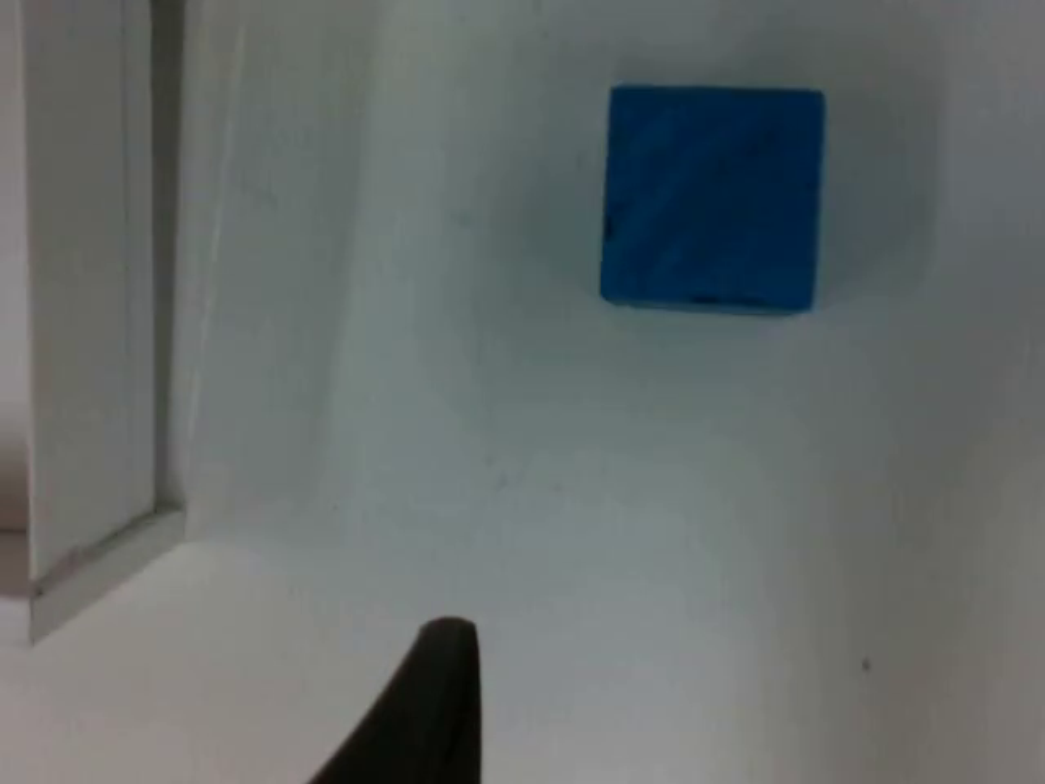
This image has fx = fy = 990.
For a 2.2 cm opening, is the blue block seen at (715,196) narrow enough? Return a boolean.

false

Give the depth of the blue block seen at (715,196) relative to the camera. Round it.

about 23 cm

